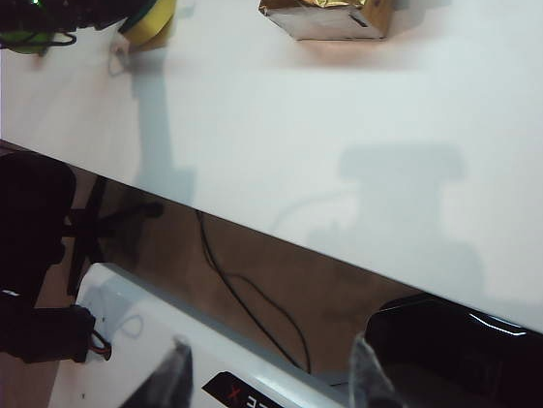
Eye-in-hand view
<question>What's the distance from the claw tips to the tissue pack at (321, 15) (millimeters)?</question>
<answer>Approximately 287 millimeters</answer>
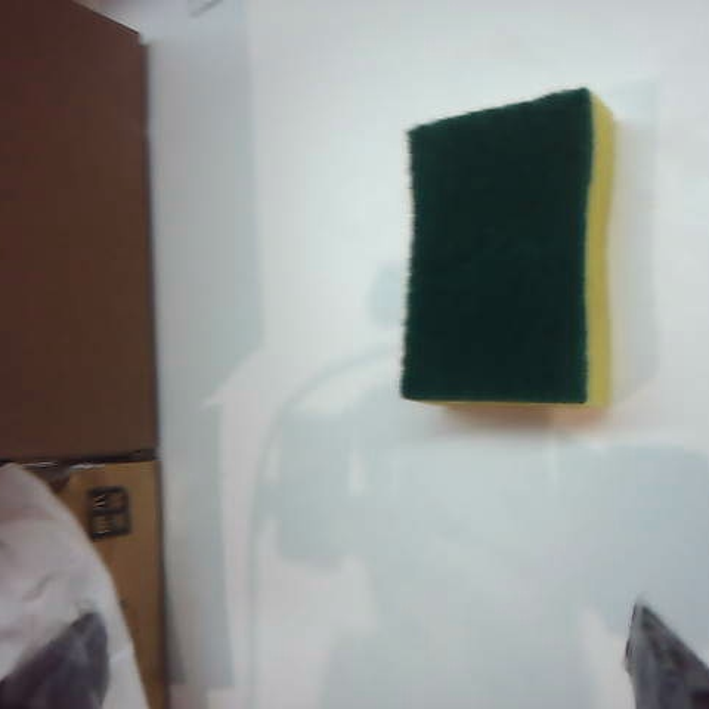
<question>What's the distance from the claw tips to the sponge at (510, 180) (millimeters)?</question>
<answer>Approximately 175 millimeters</answer>
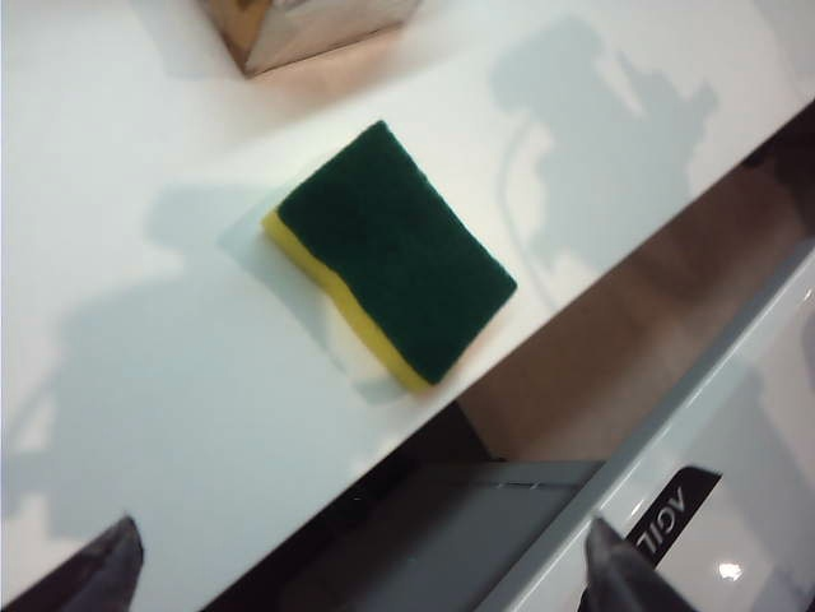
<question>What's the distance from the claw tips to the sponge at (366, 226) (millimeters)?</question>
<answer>Approximately 176 millimeters</answer>
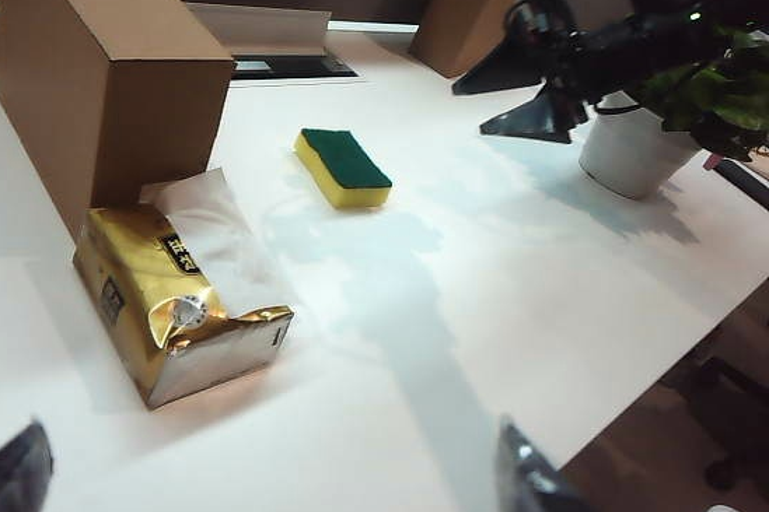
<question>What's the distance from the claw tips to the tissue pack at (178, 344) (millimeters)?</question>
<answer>Approximately 312 millimeters</answer>
